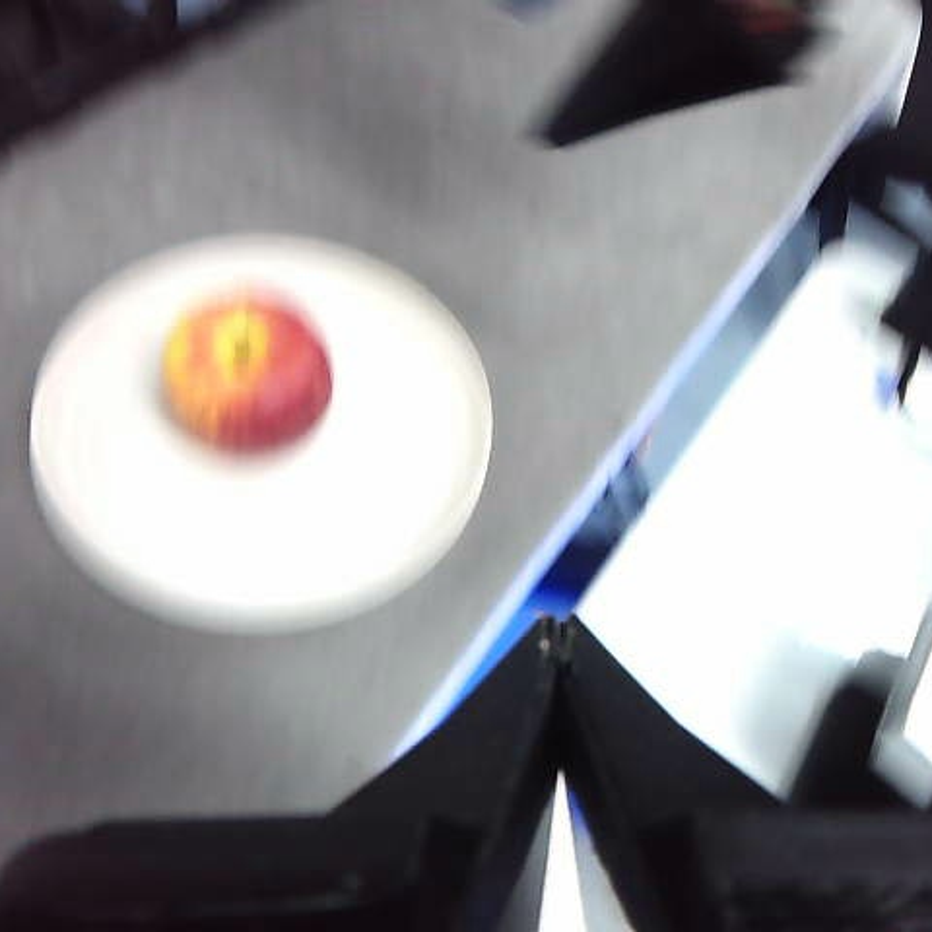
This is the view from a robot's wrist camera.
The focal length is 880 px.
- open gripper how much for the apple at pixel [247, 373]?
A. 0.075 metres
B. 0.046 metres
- A. 0.075 metres
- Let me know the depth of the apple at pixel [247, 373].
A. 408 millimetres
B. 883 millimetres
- A. 408 millimetres
